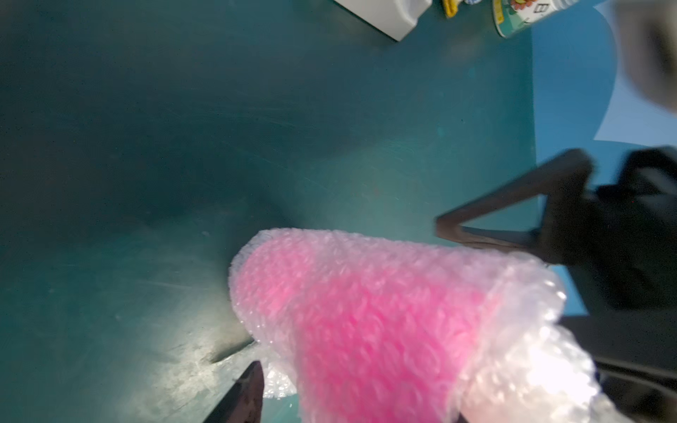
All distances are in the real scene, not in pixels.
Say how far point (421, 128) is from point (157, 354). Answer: 323 mm
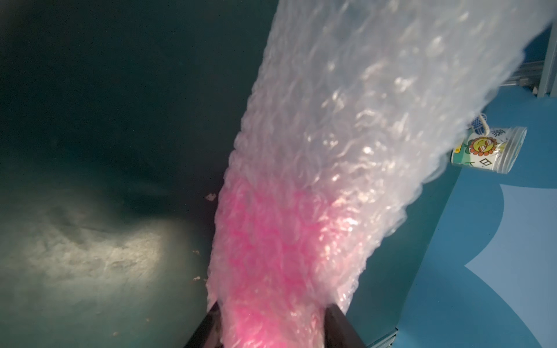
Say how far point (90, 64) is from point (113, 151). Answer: 35 mm
